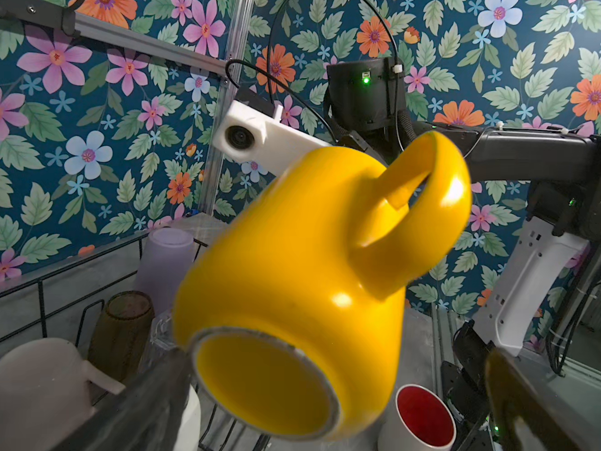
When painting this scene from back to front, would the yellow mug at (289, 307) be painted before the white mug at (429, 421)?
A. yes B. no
B
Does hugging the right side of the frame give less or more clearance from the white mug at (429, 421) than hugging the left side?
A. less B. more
A
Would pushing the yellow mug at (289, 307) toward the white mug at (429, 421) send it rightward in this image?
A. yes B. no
A
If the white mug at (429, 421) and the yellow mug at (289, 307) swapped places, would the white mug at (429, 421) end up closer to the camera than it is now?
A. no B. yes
B
